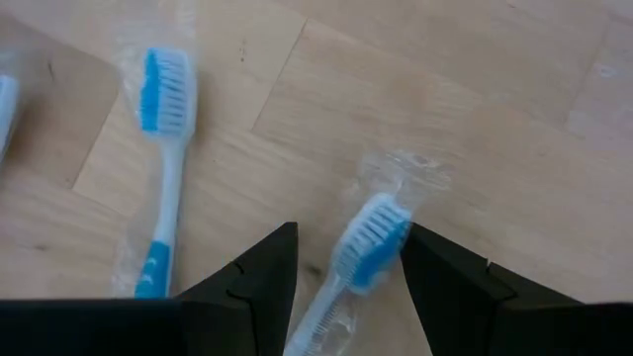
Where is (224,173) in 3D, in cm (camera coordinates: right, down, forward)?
(-3.3, -0.2, 11.2)

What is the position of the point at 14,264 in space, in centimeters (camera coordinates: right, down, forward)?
(-10.8, 3.0, 11.2)

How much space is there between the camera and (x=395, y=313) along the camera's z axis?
0.109m

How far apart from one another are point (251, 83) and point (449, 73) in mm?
71

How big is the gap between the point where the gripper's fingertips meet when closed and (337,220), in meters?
0.006

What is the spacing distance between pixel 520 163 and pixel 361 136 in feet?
0.187

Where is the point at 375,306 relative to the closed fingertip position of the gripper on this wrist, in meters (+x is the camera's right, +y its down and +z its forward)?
(0.009, 0.025, 0.000)

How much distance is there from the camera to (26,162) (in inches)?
4.44

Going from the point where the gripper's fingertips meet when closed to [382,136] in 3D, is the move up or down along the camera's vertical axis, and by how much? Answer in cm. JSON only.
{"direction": "up", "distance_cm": 3.3}

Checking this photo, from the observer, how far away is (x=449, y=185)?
0.364ft

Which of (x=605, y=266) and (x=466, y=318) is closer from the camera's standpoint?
(x=466, y=318)

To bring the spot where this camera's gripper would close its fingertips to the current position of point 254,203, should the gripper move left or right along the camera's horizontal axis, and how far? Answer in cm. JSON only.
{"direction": "left", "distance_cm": 3.3}

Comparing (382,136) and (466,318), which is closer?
(466,318)

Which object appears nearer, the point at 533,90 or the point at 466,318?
the point at 466,318

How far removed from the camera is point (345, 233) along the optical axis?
0.349 feet

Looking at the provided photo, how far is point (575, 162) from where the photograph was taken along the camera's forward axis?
0.111 m

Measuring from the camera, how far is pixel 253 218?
0.364 feet

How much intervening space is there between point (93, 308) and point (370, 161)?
0.298 feet

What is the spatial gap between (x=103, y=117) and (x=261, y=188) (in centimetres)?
6.3

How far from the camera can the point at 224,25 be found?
4.54 inches

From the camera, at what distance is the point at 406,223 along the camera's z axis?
10.1cm

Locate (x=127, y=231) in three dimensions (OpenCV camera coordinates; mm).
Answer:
(-67, 19, 111)

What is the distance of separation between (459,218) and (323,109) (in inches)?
2.39

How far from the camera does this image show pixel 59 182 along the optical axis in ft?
0.368

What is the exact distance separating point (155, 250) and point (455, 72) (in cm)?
12.1
